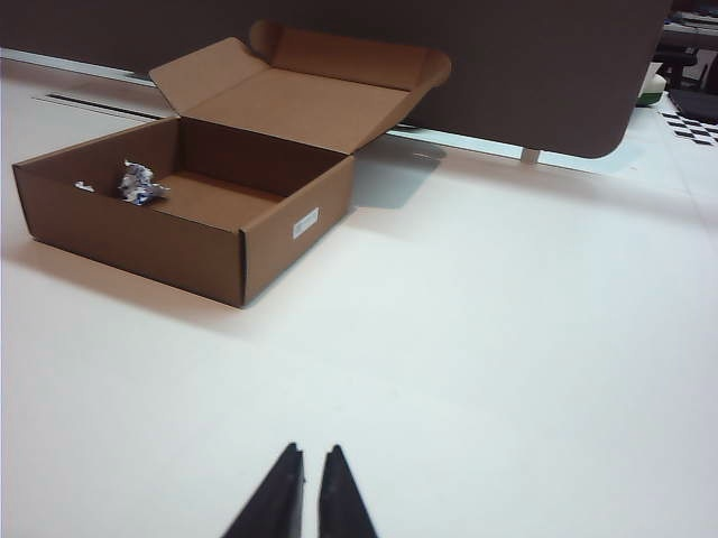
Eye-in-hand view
The camera is separated from the surface at [322, 118] by 55 centimetres.
Out of the surface at [691, 359] and the surface at [288, 161], closest to the camera is the surface at [691, 359].
The surface at [351, 287] appears at a camera distance of 40 centimetres.
